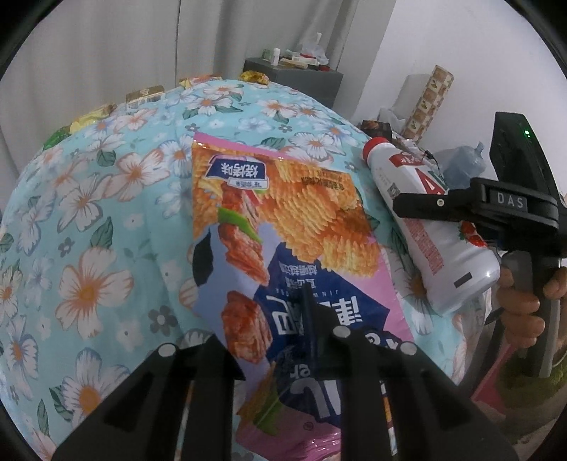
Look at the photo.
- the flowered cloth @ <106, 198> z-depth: 14.3 centimetres.
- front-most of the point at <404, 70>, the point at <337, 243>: The point at <337, 243>.
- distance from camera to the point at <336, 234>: 15.7 centimetres.
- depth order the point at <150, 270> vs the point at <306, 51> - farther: The point at <306, 51>.
